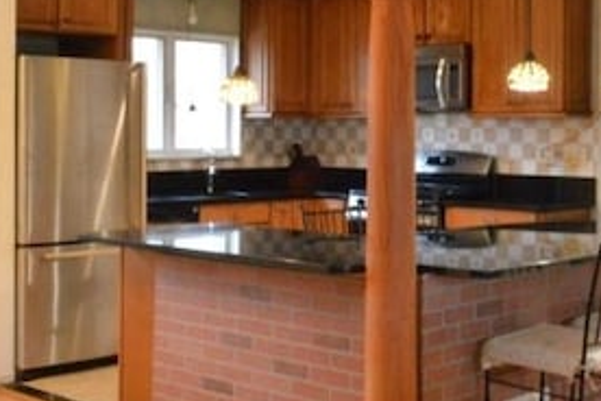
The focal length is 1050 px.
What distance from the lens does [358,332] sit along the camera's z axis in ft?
12.9

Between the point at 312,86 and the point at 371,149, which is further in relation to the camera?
the point at 312,86

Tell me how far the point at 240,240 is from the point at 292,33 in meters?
3.62

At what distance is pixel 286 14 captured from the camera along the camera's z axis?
7.70 m

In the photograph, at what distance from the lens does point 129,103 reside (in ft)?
19.8

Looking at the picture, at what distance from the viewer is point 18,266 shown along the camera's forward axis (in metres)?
5.60

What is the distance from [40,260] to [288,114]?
265cm

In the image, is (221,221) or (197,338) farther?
(221,221)

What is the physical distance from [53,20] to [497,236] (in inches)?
111

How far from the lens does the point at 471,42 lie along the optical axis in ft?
22.5

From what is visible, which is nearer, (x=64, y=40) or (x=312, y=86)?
(x=64, y=40)

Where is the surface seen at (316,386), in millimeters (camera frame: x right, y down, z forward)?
(61, 708, 4064)

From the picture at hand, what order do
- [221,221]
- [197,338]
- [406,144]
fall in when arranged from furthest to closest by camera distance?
[221,221] > [197,338] > [406,144]

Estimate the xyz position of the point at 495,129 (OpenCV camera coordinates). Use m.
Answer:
(1.33, -0.49, 7.21)

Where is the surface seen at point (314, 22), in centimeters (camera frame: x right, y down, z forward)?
(11, -133, 781)

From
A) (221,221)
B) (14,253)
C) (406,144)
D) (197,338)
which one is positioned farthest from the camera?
(221,221)

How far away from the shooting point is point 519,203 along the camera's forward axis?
265 inches

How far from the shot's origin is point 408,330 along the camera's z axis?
147 inches

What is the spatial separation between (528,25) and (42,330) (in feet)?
11.3

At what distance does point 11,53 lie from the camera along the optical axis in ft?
18.1

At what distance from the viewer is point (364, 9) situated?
7.48m

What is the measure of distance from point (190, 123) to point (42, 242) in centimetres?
211

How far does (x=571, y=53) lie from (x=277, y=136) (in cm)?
251
